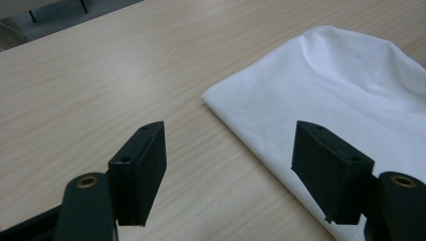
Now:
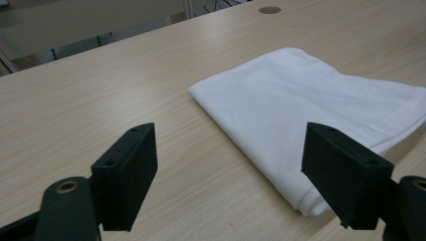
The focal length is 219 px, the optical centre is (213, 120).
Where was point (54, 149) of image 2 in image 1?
[50, 169]
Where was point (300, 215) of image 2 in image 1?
out of view
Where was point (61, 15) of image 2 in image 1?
out of view
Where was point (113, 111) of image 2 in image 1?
[115, 116]
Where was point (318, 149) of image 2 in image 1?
on the gripper
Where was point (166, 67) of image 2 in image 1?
[173, 53]
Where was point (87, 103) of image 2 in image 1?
[83, 104]
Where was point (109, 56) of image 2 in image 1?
[101, 36]
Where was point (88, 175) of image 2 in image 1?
hidden
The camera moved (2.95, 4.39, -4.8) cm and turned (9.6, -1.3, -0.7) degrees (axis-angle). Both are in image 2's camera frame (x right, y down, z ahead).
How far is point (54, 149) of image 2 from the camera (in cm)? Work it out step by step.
Match in image 1: (50, 169)
Lens distortion: small
Corrected for the turn = (50, 169) rotated by (-9.6, 1.3, 0.7) degrees = (48, 206)
Shift in y = 206 - 149 = 57 px
Pixels from centre = 206 - 120 = 86 px
Depth = (focal length * move down - pixels from centre * move ahead) / shift = (219 * 4.39 - 86 * (-4.8)) / 57 = (961.41 - (-412.8)) / 57 = 1374.21 / 57 = 24.1 cm
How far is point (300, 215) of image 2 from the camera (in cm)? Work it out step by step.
Match in image 1: out of view, so can't triangulate
Depth by eye ≈ 16.5 cm
